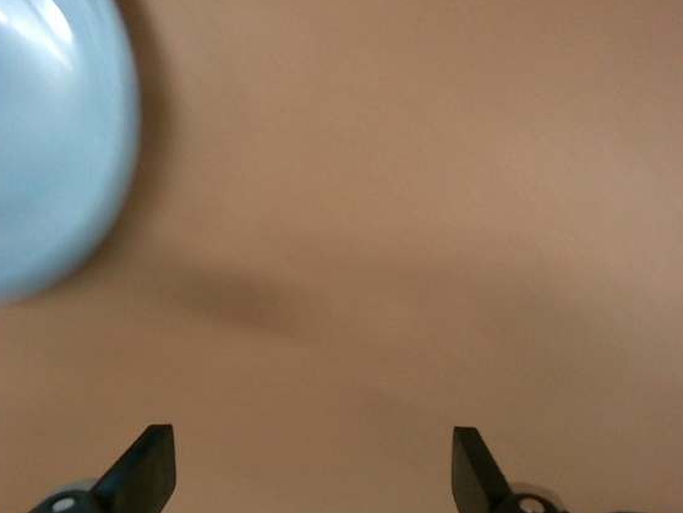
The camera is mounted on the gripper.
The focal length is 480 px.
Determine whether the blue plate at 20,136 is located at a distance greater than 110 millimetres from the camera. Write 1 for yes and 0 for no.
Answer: 1
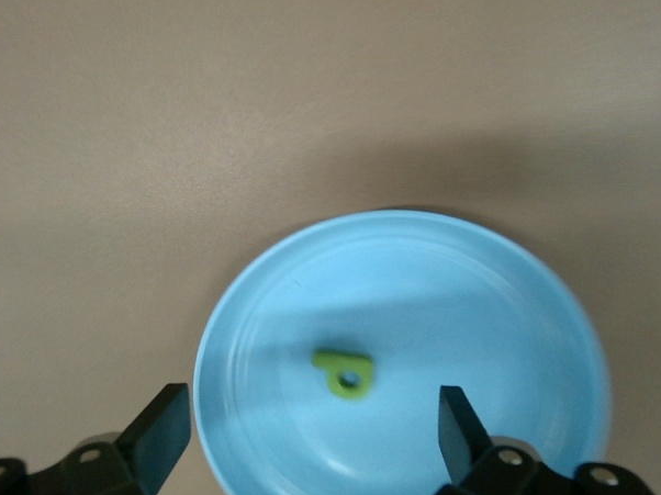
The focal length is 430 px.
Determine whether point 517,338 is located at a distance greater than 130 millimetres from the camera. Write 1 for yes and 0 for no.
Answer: 1
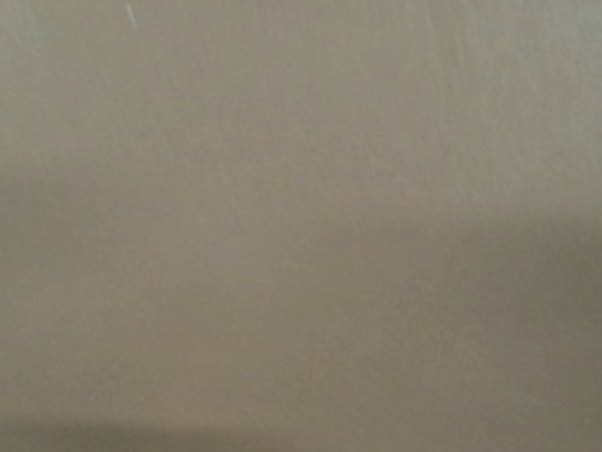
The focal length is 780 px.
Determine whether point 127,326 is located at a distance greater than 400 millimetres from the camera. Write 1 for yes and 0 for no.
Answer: 0
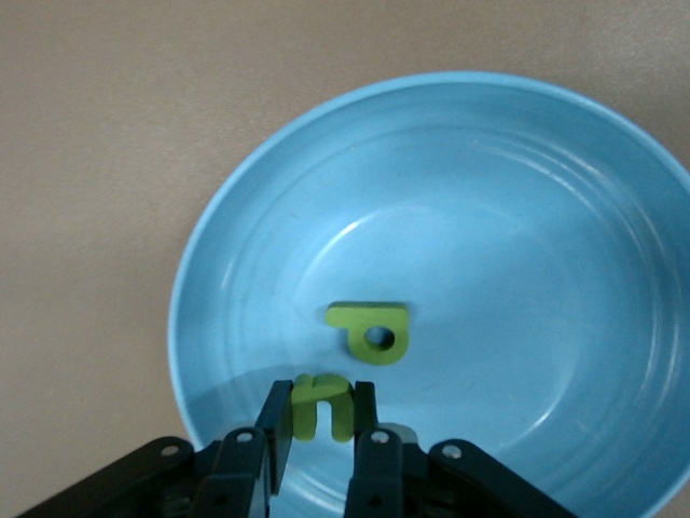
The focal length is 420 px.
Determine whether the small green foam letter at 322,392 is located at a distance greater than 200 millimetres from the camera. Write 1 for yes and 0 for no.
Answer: 0
